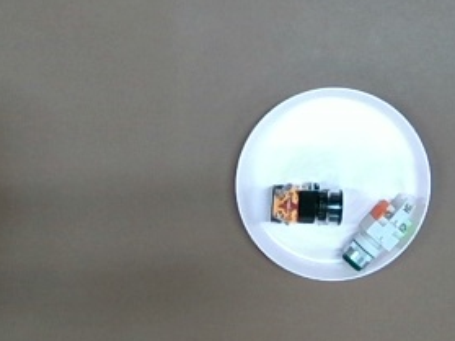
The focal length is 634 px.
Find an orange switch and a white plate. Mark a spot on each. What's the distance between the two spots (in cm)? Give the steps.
Orange switch: at (304, 204), depth ≈ 59.0 cm
White plate: at (333, 126), depth ≈ 60.8 cm
Difference across the image ≈ 8.0 cm
Depth difference = 60.8 - 59.0 = 1.8 cm
Straight-line distance = √(difference across the image² + depth difference²) = √(8.0² + 1.8²) = 8.2 cm
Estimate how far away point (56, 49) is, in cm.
60.8
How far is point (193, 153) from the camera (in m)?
0.617
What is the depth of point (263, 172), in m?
0.614
